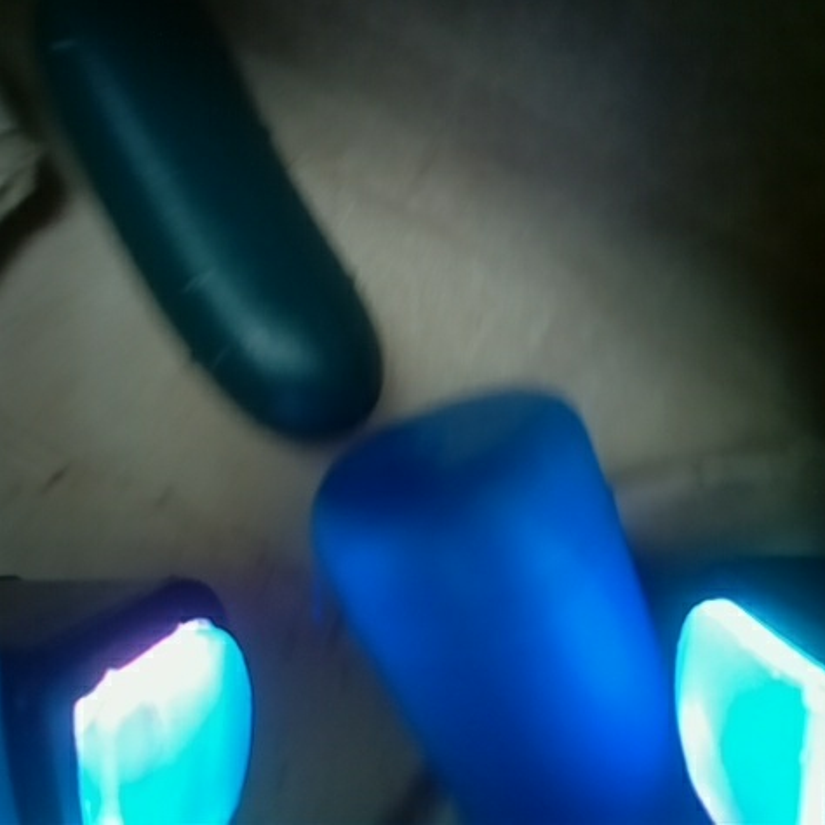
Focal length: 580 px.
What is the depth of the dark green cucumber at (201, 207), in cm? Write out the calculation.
Physical size ≈ 2.4 cm
Opposite edges: (126, 248), (283, 164)
Size in pixels = sqrt((283 - 126)^2 + (248 - 164)^2) = 178 px
Distance = focal length * physical size / size in pixels = 580 * 2.4 / 178 = 7.8 cm
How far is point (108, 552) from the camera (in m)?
0.090
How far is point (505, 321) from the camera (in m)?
0.094
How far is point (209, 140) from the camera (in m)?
0.072
